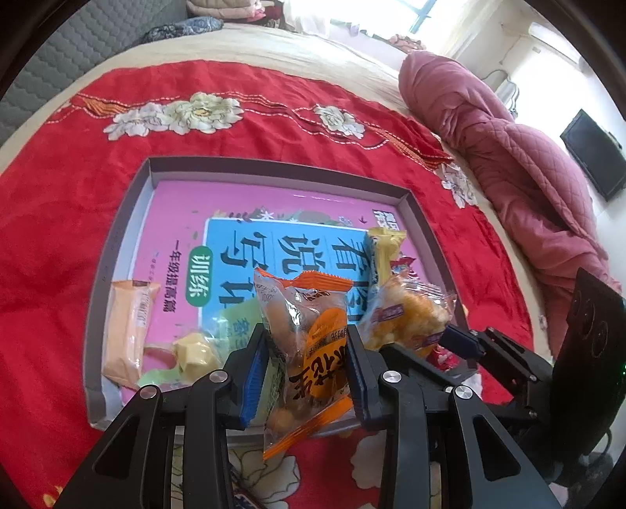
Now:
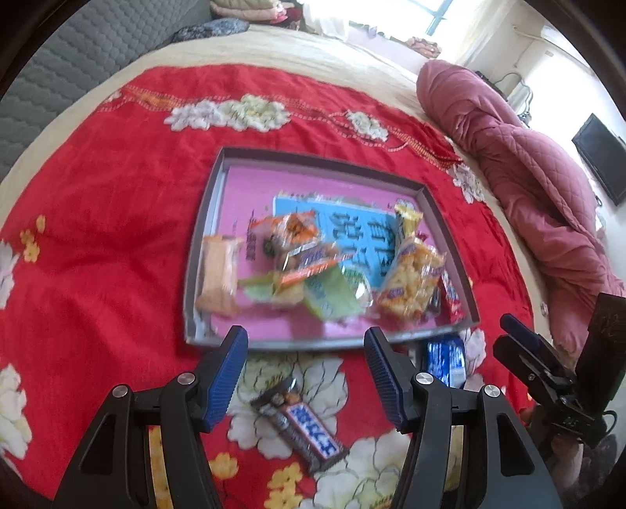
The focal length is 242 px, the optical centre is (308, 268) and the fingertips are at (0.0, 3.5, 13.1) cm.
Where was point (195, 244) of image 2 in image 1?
[97, 294]
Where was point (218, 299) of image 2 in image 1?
[123, 373]
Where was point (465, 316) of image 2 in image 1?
[457, 364]
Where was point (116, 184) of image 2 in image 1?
[40, 213]
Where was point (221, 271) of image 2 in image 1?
[123, 336]
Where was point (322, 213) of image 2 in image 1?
[270, 237]
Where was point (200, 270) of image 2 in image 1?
[106, 329]
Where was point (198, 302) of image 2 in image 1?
[105, 373]
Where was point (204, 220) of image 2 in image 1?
[115, 257]
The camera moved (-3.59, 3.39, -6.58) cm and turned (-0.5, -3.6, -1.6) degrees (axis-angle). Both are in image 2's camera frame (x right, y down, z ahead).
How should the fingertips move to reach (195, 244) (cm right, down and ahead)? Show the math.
Same point in image 1: (97, 294)
Lens distortion: too large to triangulate
Depth ≈ 18.6 cm
Right of the camera ≈ -9.4 cm
Down from the camera ≈ -2.0 cm
From the fingertips = (right, down, depth) − fingertips = (-9.4, -2.0, 18.6) − (0.0, 3.5, 13.1) = (-9.4, -5.5, 5.5) cm
Would the fingertips close on that exact spot? no
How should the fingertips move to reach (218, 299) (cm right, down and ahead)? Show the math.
Same point in image 1: (123, 373)
Lens distortion: too large to triangulate
Depth ≈ 17.6 cm
Right of the camera ≈ -6.9 cm
Down from the camera ≈ 2.4 cm
From the fingertips = (right, down, depth) − fingertips = (-6.9, 2.4, 17.6) − (0.0, 3.5, 13.1) = (-6.9, -1.1, 4.5) cm
Would the fingertips close on that exact spot? no
